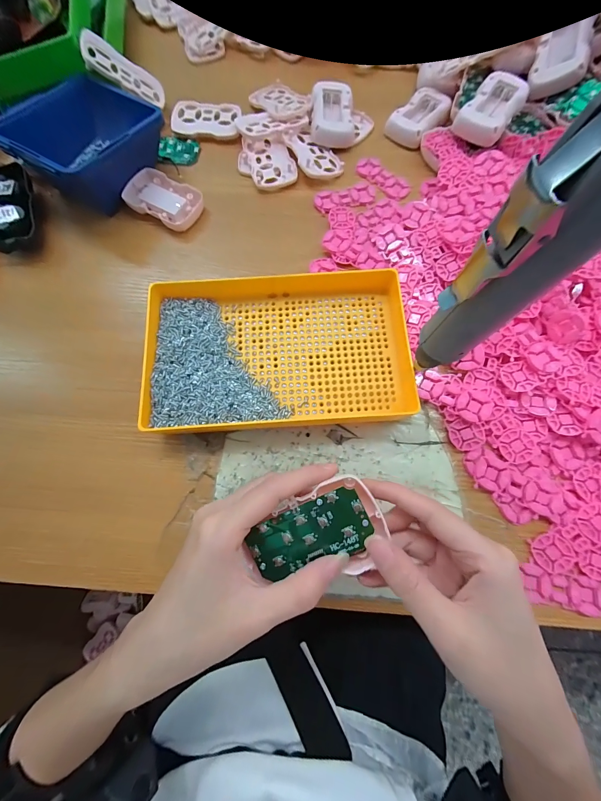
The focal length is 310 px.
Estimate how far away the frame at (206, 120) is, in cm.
39.6
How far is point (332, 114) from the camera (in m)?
0.374
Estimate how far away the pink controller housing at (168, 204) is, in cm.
36.6
